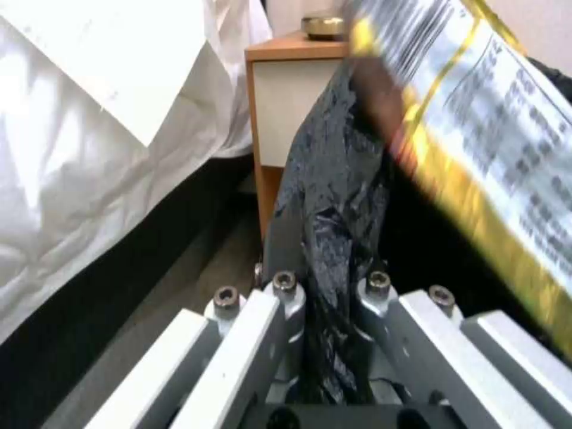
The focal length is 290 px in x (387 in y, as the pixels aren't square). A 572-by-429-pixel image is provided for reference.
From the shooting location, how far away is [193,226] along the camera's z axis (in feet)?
1.858

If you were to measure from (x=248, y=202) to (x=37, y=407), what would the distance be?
768mm

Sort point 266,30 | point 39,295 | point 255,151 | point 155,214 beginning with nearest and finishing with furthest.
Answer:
point 39,295, point 155,214, point 255,151, point 266,30

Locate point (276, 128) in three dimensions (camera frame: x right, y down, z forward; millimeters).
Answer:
(-15, -118, 531)

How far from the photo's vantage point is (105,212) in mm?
321

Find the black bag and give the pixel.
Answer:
[333, 238]

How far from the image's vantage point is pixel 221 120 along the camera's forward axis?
41.4 centimetres

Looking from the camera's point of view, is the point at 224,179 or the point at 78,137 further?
the point at 224,179

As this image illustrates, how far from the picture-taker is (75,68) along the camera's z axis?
237 mm

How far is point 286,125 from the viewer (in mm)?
521

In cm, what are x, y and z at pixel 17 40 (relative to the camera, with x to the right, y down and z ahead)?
(-21.3, -10.4, 22.9)

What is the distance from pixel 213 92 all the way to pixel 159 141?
8.1 cm

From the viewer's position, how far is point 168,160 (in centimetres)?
37.8

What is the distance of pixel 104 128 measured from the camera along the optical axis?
0.282m

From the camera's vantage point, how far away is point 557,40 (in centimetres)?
59.6

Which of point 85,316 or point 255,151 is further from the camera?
point 255,151

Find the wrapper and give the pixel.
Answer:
[489, 137]

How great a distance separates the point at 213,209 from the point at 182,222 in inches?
4.32

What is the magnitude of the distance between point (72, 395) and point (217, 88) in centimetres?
34.8
